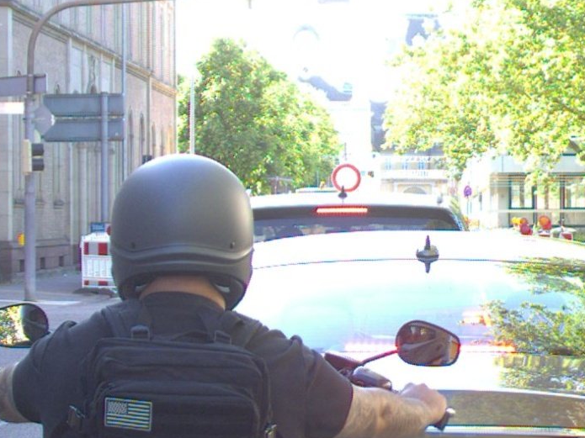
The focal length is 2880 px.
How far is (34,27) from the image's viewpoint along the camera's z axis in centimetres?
6113

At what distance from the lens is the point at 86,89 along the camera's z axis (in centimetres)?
6509

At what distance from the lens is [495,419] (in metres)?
7.91

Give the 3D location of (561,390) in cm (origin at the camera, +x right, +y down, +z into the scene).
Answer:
(75, 48, 803)

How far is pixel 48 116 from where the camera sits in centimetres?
6384

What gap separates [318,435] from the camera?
5.02 m

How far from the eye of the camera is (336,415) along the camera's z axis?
16.7 ft

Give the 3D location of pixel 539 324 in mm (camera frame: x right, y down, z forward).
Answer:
(721, 306, 8414)

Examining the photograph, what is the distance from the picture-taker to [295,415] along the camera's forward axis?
499cm

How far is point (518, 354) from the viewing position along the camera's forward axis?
8365 millimetres

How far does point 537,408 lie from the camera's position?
8014mm
